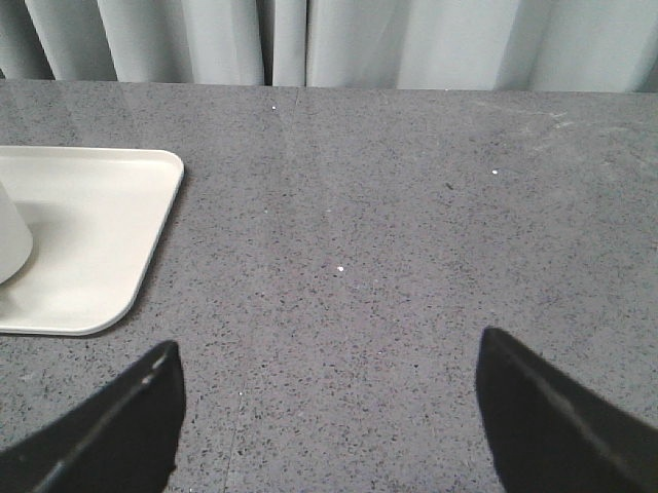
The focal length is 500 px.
Can you confirm the white mug lies to the right of the end effector?
Answer: no
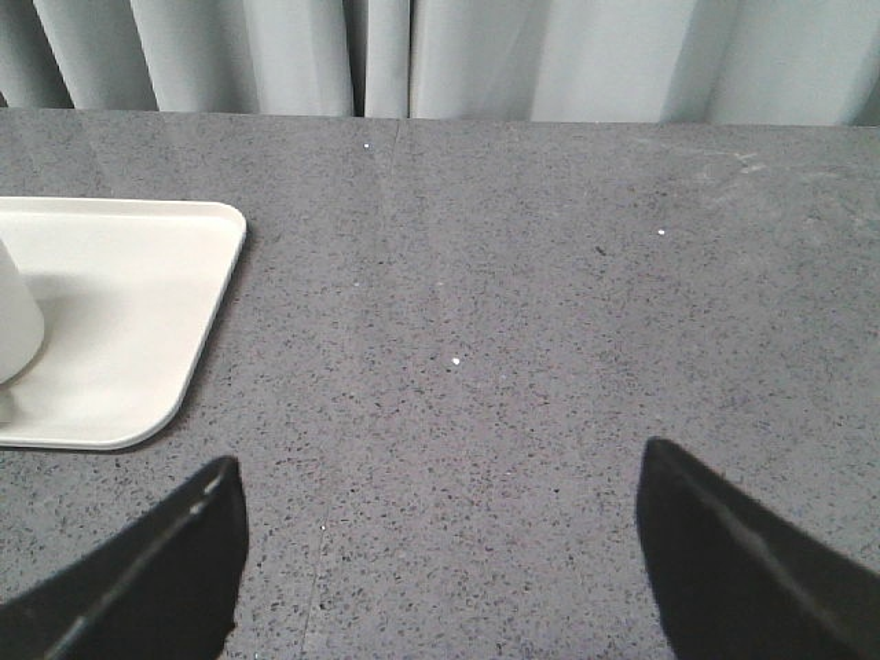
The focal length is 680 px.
Can you confirm the white mug lies to the right of the end effector?
Answer: no
